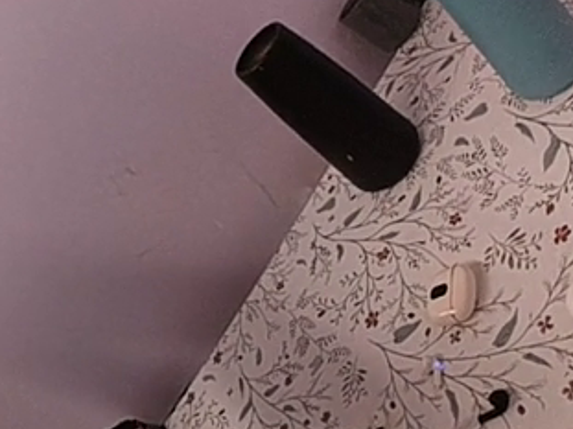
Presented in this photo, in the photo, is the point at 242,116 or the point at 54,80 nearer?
the point at 54,80

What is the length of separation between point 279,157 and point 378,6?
0.254 meters

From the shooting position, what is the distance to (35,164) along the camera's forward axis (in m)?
0.724

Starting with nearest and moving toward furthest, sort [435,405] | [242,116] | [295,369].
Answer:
[435,405]
[295,369]
[242,116]

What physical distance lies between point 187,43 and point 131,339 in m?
0.401

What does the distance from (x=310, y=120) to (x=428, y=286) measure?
20.8cm

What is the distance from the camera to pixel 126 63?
758mm

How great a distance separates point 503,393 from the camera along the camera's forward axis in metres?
0.446

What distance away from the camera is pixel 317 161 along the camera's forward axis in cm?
90.6

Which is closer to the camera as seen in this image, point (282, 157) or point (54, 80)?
point (54, 80)

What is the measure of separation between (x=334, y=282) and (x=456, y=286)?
0.192 metres

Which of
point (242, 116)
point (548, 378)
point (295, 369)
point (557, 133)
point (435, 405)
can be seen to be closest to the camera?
point (548, 378)

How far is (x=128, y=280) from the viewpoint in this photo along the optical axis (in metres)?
0.801

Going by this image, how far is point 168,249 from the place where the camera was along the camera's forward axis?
0.821m

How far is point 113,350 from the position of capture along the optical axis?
806mm

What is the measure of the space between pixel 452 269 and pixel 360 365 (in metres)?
0.132

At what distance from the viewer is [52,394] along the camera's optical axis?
2.543 feet

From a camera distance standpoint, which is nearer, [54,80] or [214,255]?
[54,80]

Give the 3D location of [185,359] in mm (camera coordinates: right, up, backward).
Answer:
(-139, -204, -856)

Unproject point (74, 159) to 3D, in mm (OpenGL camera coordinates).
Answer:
(-262, 67, -746)

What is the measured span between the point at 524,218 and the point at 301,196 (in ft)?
1.376

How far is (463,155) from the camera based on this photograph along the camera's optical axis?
2.098 feet

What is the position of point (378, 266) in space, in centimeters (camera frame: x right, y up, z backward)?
(9.6, -5.4, -65.0)
